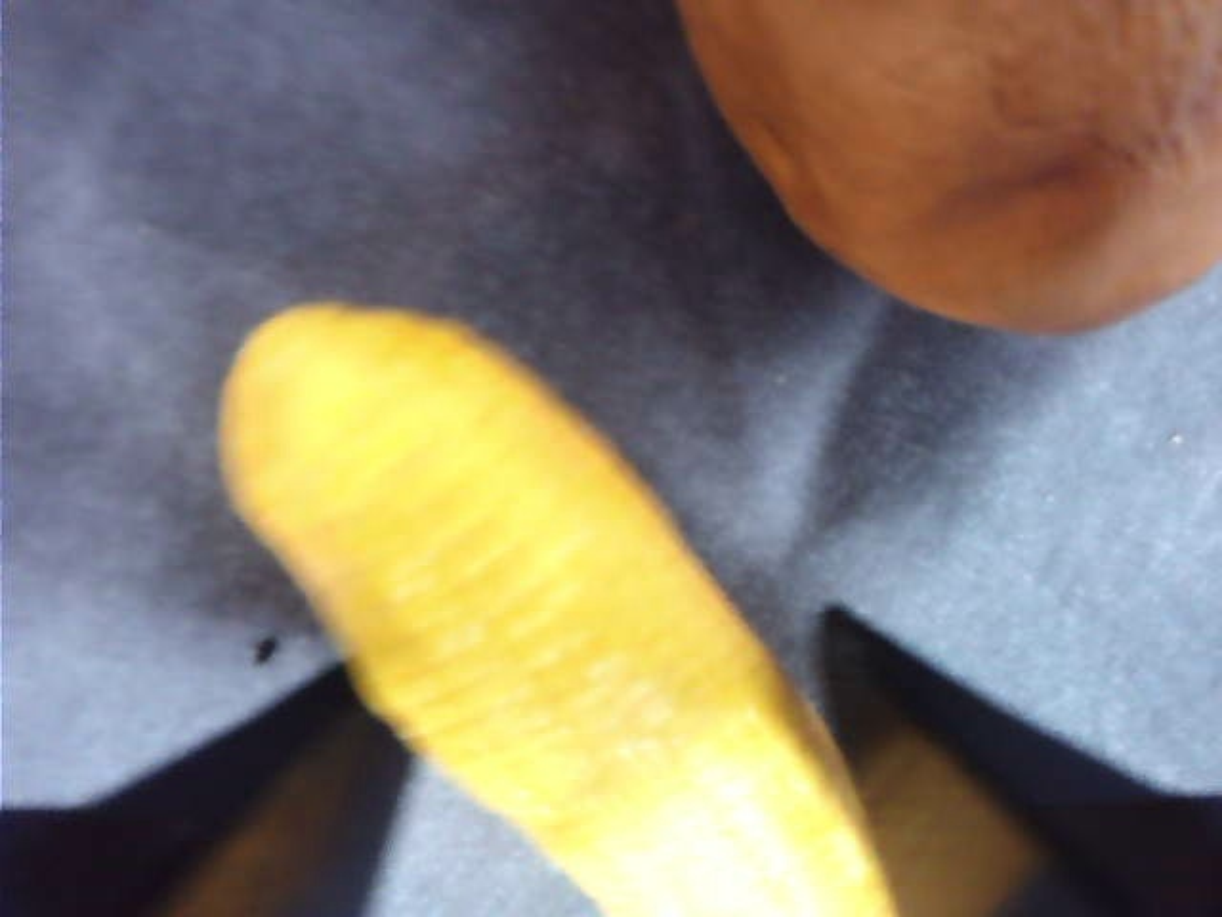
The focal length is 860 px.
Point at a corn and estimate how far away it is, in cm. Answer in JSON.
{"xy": [537, 652], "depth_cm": 10.4}
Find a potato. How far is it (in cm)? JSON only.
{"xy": [972, 155], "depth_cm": 8.1}
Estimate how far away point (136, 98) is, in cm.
10.1
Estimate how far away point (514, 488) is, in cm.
10.2
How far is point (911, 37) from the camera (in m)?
0.074
